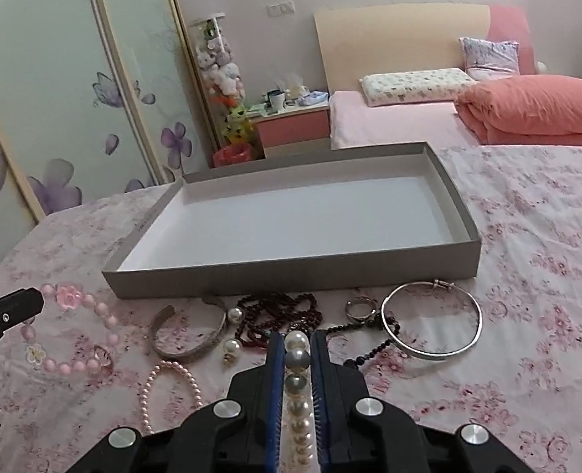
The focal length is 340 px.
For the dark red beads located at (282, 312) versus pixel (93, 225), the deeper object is pixel (93, 225).
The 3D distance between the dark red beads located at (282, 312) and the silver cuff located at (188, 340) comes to 0.076 m.
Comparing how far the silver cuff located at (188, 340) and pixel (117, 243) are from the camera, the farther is pixel (117, 243).
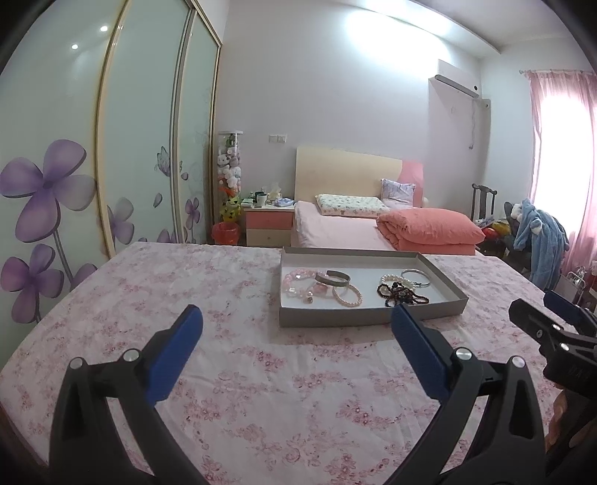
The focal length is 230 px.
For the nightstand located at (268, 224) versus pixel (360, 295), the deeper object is the nightstand located at (268, 224).
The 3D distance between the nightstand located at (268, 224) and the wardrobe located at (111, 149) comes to 1.533 m.
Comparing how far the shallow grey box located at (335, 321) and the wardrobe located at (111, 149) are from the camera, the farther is the wardrobe.
